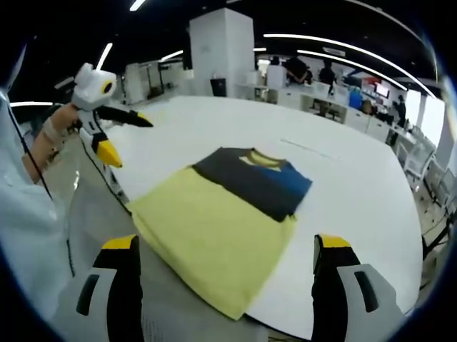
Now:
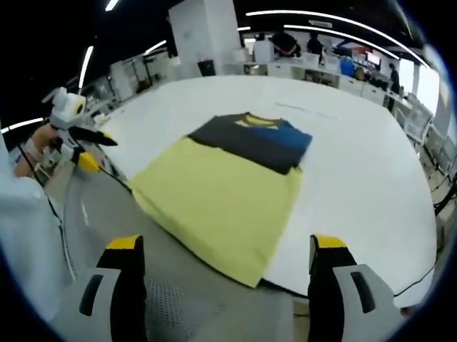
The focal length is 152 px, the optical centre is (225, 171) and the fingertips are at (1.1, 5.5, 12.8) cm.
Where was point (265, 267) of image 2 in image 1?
[248, 304]
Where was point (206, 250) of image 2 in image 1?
[196, 281]
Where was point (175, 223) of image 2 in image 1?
[171, 254]
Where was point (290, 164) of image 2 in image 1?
[286, 211]
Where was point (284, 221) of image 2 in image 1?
[273, 266]
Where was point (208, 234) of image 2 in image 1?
[200, 268]
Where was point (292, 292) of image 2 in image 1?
[270, 327]
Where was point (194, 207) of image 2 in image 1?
[190, 242]
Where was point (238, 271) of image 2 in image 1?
[223, 303]
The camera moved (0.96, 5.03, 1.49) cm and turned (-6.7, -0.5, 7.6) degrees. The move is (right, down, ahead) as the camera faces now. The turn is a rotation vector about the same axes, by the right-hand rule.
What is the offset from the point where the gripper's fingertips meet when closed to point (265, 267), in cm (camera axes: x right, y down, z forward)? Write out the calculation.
In image 1: (248, 304)
Lens distortion: too large to triangulate
Depth by eye ≈ 17.5 cm
Right of the camera ≈ 5.5 cm
Down from the camera ≈ 13.4 cm
Offset = (right, down, depth) - fingertips = (5.5, 13.4, 17.5) - (1.1, 5.5, 12.8) = (4.4, 7.9, 4.7) cm
Between the fingers? no
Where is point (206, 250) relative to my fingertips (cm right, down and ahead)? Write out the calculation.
In image 1: (196, 281)
Lens distortion: too large to triangulate
Depth by eye ≈ 20.9 cm
Right of the camera ≈ -3.1 cm
Down from the camera ≈ 12.3 cm
Offset = (right, down, depth) - fingertips = (-3.1, 12.3, 20.9) - (1.1, 5.5, 12.8) = (-4.2, 6.8, 8.1) cm
Between the fingers? no
